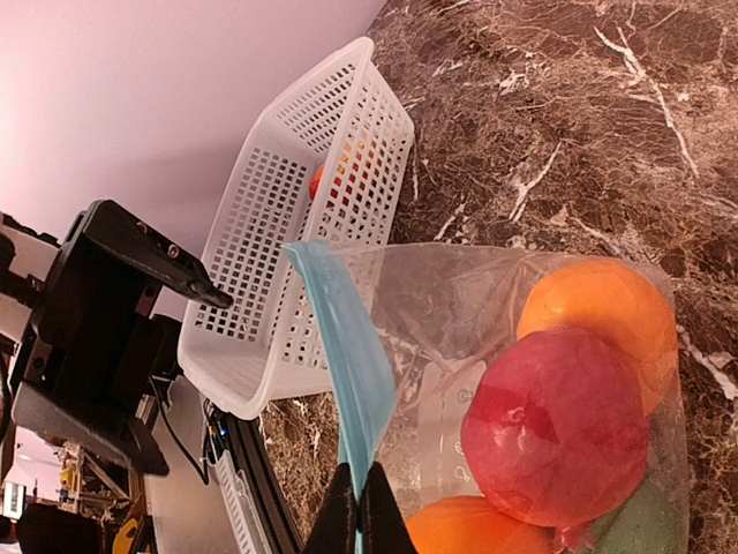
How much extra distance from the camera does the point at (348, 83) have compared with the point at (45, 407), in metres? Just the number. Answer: 0.262
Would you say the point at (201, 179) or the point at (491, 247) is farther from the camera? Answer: point at (201, 179)
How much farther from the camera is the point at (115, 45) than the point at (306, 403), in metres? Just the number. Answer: 0.092
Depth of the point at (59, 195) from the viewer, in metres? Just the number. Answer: 0.539
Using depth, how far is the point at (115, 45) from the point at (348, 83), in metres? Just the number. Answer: 0.434
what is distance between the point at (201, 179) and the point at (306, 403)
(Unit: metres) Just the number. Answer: 0.465
